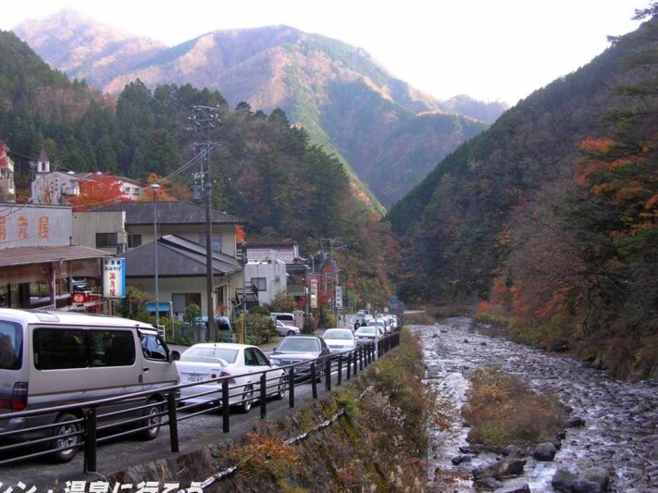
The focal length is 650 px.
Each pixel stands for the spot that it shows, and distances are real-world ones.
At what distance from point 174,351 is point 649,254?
79.9 ft

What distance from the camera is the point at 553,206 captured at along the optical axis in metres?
41.2

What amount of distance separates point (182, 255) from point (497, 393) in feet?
68.5

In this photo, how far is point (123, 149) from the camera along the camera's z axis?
79.1m

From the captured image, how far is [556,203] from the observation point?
45.4 m

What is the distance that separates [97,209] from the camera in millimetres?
49384

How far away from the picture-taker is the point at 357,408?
13.9 m

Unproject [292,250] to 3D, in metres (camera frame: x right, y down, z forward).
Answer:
(-4.11, 0.42, 74.52)

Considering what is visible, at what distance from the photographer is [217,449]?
780cm

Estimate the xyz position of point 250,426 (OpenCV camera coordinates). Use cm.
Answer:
(-112, 257, 933)

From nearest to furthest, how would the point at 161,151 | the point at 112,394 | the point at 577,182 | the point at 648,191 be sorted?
the point at 112,394 < the point at 648,191 < the point at 577,182 < the point at 161,151

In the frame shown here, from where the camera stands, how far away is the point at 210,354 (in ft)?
48.2

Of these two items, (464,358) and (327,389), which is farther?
(464,358)

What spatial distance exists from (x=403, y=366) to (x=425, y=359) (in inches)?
681

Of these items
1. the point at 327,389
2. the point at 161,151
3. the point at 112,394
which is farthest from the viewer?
the point at 161,151

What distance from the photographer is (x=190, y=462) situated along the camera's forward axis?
7138mm

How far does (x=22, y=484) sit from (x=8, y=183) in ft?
185

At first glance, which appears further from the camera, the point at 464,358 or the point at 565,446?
the point at 464,358

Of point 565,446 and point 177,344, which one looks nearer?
point 565,446

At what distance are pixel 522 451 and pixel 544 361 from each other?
22762mm

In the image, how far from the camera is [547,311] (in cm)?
4548

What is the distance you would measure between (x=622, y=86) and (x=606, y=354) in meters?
14.4

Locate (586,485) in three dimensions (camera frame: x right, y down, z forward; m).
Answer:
(5.72, 5.31, 14.56)
